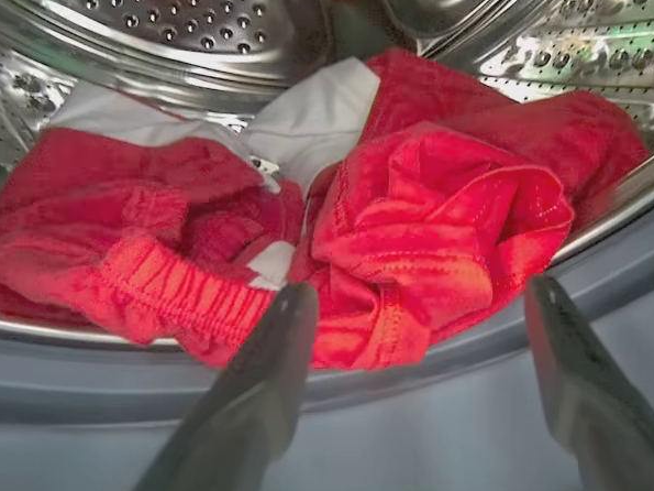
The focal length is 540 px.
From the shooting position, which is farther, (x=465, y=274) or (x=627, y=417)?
(x=465, y=274)

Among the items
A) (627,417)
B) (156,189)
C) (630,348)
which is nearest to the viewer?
(627,417)

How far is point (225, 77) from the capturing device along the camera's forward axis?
0.415 metres

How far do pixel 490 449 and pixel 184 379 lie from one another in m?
0.100

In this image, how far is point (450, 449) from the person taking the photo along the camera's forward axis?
157mm

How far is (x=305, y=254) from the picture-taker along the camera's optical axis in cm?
18.7

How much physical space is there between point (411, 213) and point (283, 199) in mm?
86

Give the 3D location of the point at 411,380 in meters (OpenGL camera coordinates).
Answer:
(0.027, -0.044, -0.176)

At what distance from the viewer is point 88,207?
214 millimetres

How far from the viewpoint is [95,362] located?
0.185 metres

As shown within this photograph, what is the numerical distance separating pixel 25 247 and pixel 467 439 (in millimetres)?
154

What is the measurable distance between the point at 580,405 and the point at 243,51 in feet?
1.267

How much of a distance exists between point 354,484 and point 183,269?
7.9 centimetres

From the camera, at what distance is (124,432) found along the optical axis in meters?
0.172

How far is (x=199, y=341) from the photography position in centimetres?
17.3

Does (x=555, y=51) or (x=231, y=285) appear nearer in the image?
(x=231, y=285)

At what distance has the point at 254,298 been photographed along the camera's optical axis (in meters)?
0.171

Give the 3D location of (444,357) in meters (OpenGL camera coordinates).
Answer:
(0.039, -0.037, -0.178)

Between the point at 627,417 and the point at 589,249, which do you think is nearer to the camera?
the point at 627,417

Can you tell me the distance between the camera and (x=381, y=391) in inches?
6.91

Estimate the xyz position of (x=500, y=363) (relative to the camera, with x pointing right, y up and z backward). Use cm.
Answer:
(5.5, -3.9, -16.9)

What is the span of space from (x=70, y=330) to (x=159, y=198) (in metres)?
0.053

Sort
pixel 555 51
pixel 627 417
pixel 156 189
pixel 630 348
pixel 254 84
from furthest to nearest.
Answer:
pixel 254 84
pixel 555 51
pixel 156 189
pixel 630 348
pixel 627 417
